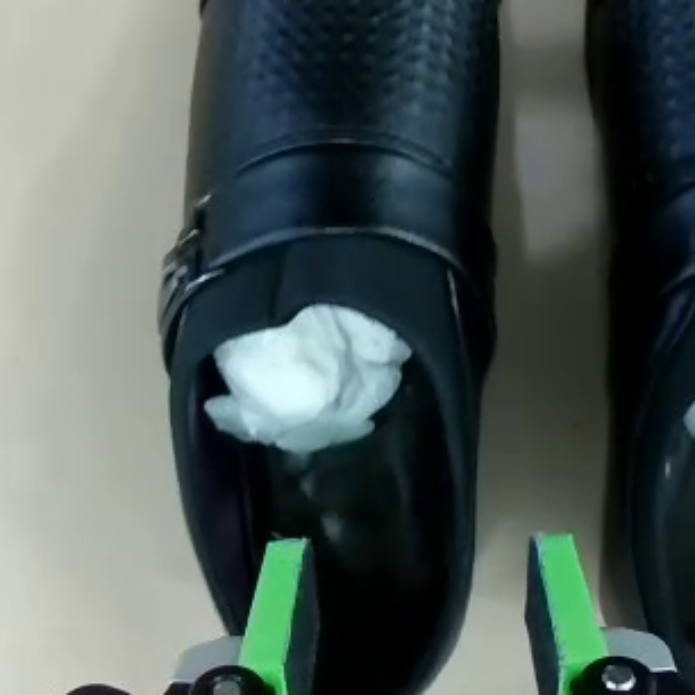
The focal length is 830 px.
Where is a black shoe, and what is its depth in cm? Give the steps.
Position in the image: (344, 132)
Edge pixels: (169, 264), (492, 270)
Size in pixels = sqrt((492 - 169)^2 + (270 - 264)^2) = 323 px
Physical size: about 7.0 cm
Distance from the camera = focal length * physical size / size in pixels = 830 * 7.0 / 323 = 18.0 cm
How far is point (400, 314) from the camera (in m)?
0.158
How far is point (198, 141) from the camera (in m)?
0.188
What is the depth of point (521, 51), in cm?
23.4
